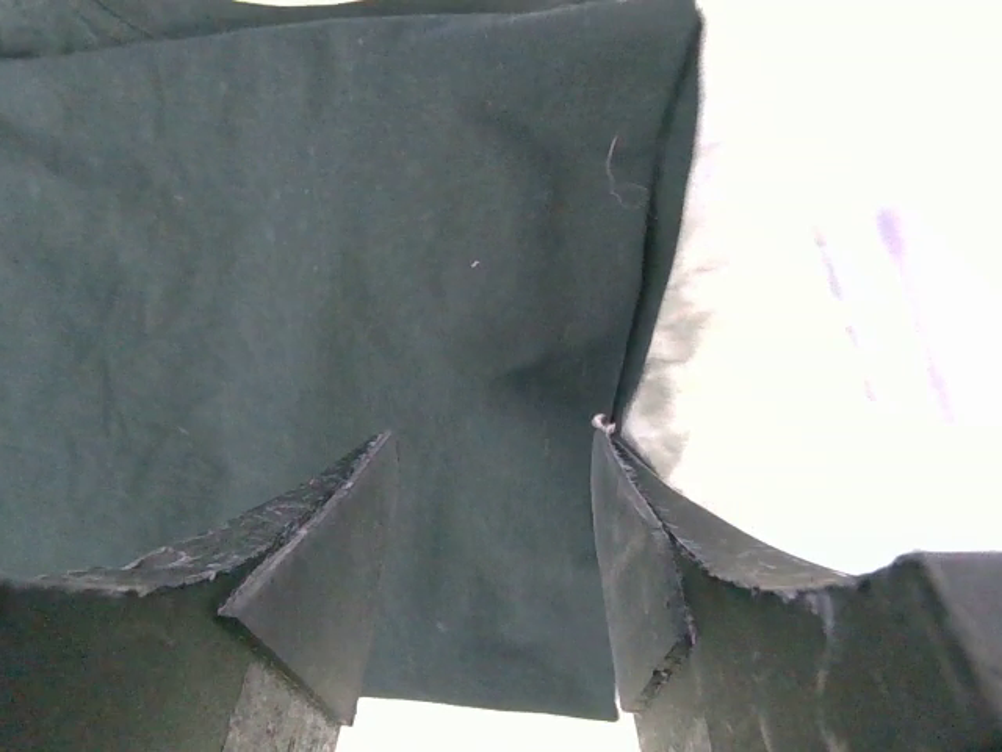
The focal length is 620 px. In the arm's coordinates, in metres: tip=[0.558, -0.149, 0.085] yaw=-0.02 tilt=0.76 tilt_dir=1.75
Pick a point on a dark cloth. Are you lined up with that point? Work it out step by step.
Dark cloth: at (301, 234)
Going straight down, the gripper lands at: (532, 402)
Offset right in the picture: about -0.082 m
Offset up in the picture: about 0.057 m
Picture right, in the arm's axes = (cos(yaw), sin(yaw)) = (cos(-0.02), sin(-0.02)) = (1.000, -0.020)
Picture up, in the arm's axes = (-sin(yaw), cos(yaw)) = (0.020, 1.000)
Move = offset right * picture right + offset up * picture up = -0.082 * (1.000, -0.020) + 0.057 * (0.020, 1.000) = (-0.081, 0.059) m
Goal = tip + move = (0.558, -0.149) + (-0.081, 0.059) = (0.477, -0.090) m
Distance to move = sqrt((-0.081)^2 + 0.059^2) = 0.100 m
Lined up (within 0.02 m)? 0.100 >= 0.02, so no
